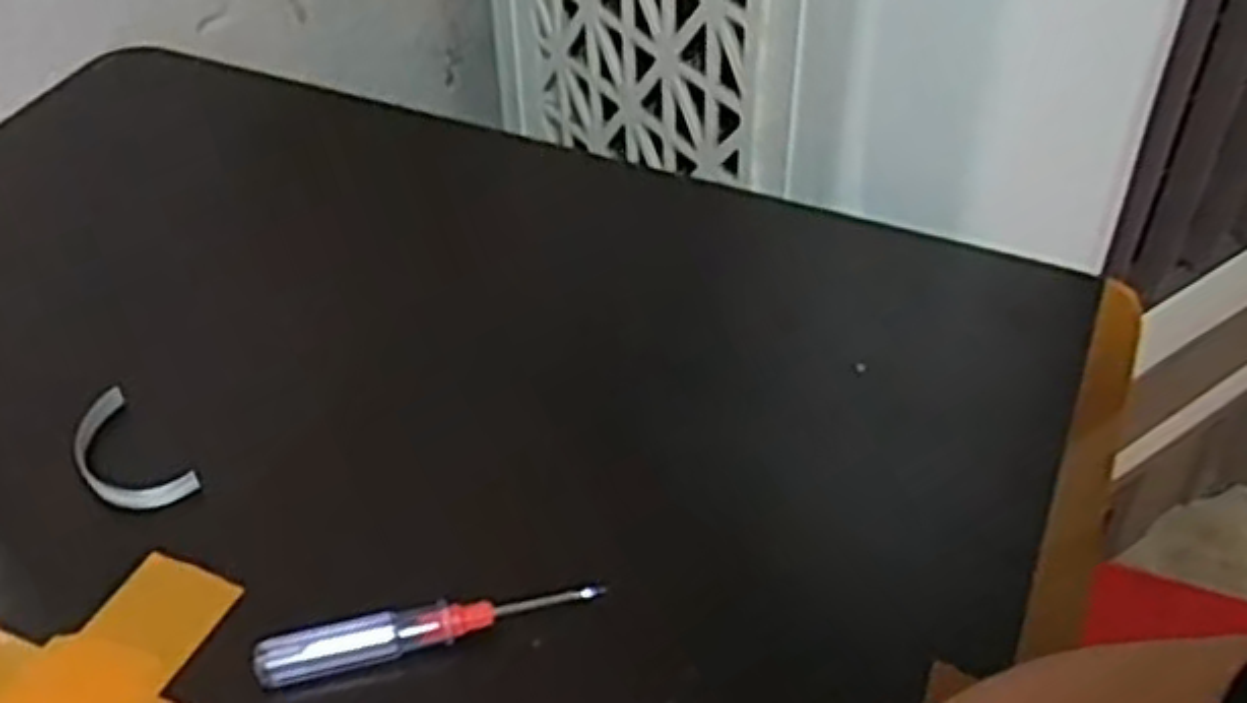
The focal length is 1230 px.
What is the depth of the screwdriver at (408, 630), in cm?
43.3
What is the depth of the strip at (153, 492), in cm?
49.8
